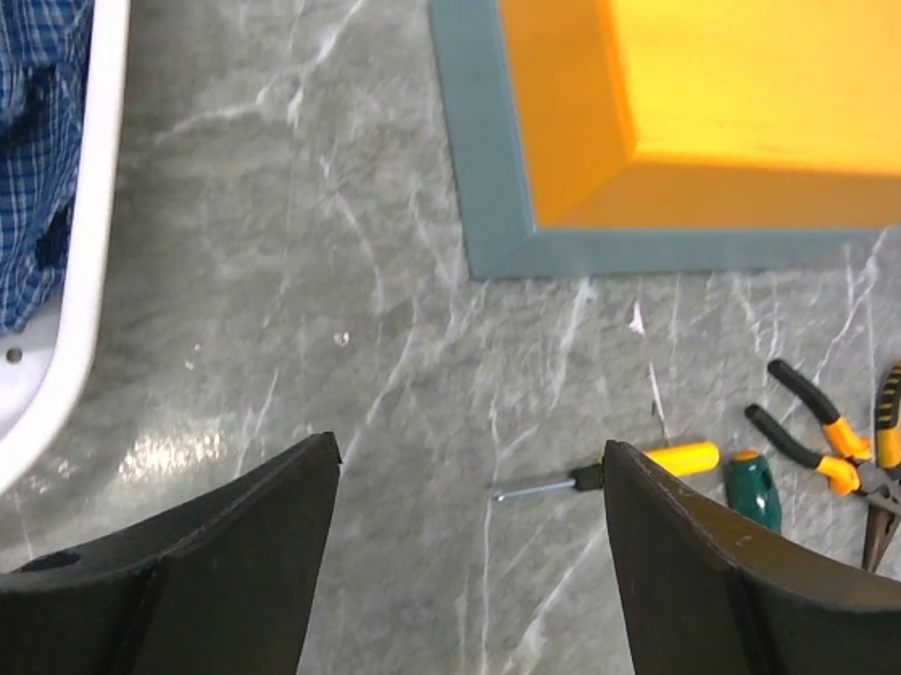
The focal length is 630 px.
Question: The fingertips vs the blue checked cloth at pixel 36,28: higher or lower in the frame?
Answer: The fingertips are lower in the frame.

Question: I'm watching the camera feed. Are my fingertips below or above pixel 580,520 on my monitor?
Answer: In the picture, the fingertips are above pixel 580,520.

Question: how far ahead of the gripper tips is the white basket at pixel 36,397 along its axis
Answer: Roughly 2.7 centimeters ahead of the tips.

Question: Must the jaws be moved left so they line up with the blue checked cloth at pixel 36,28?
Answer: Yes.

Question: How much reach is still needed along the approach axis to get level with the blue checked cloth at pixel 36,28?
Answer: It's 16.2 centimeters.

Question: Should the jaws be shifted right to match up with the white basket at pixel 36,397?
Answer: No.

